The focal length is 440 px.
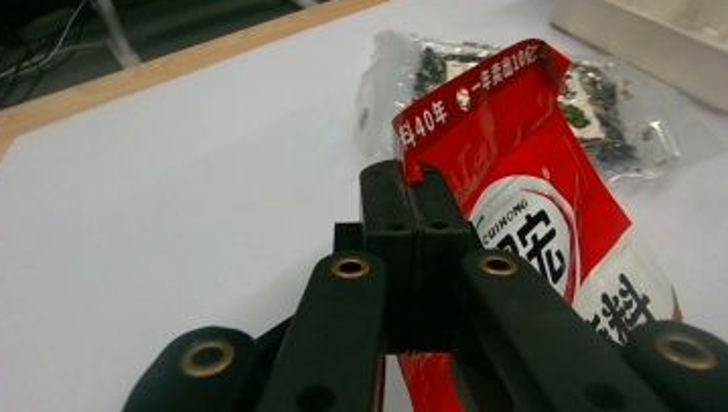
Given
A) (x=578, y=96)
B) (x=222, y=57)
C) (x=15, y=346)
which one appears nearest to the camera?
(x=15, y=346)

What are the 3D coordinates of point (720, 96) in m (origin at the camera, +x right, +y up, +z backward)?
(0.307, 0.094, -0.374)

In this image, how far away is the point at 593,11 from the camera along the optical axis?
430 millimetres

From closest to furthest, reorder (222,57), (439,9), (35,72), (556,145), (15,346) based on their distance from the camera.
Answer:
(556,145) < (15,346) < (222,57) < (439,9) < (35,72)

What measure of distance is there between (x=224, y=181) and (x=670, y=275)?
1.005 ft

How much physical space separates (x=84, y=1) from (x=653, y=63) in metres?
1.932

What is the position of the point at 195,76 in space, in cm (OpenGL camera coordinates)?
(-15.5, 12.0, -41.0)

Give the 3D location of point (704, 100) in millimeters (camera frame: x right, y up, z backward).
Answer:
(303, 94, -387)

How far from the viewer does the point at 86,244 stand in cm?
28.1

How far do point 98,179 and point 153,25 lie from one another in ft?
5.778

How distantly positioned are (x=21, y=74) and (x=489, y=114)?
1.923 meters

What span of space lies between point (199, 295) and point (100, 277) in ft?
0.209

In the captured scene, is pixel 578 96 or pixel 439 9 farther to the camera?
pixel 439 9

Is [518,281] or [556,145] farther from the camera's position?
[556,145]

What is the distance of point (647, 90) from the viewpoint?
390mm

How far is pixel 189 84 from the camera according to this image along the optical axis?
40.0cm

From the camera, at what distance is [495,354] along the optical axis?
0.210ft

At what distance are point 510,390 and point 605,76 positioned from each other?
1.383 feet

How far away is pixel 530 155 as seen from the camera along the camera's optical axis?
15.5 centimetres

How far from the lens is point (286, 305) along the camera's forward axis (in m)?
0.256

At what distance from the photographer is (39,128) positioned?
0.364m

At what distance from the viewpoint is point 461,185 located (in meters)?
0.141

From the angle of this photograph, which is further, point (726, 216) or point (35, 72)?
point (35, 72)
